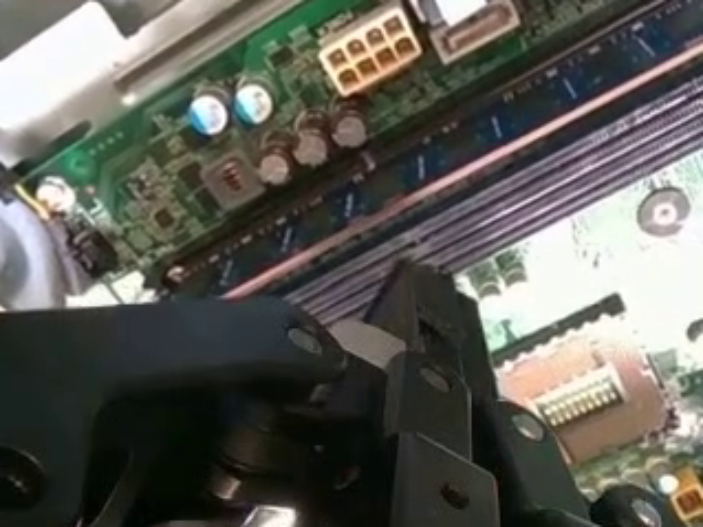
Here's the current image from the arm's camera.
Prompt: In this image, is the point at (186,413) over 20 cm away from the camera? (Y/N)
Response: N

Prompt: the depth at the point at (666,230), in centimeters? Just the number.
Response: 20.3

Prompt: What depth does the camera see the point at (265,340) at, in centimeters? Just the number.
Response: 10.8

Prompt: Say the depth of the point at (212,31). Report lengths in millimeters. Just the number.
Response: 195

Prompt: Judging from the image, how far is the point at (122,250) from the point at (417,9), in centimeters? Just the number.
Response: 8.8

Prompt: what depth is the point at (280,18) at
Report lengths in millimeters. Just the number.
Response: 187

